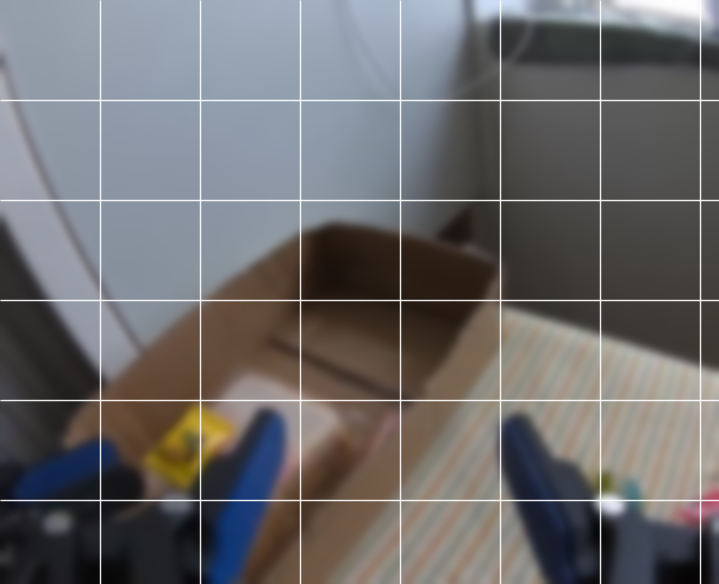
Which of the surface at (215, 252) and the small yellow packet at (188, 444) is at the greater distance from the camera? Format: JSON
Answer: {"estimate": "surface at (215, 252)"}
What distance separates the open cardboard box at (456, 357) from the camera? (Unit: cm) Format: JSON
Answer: {"estimate_cm": 21.1}
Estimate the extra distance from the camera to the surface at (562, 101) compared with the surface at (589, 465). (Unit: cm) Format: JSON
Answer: {"estimate_cm": 35.2}
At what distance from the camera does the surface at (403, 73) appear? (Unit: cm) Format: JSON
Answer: {"estimate_cm": 49.9}
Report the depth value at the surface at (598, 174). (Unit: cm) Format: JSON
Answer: {"estimate_cm": 57.7}
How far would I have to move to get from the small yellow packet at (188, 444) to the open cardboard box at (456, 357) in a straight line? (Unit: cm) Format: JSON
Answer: {"estimate_cm": 14.6}
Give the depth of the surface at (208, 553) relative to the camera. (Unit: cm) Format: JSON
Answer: {"estimate_cm": 6.4}
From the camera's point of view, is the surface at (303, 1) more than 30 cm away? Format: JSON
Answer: {"estimate": true}
